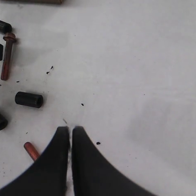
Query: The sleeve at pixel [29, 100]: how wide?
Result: 0.018m
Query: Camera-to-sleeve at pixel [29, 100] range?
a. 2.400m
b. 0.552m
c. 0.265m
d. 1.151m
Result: c
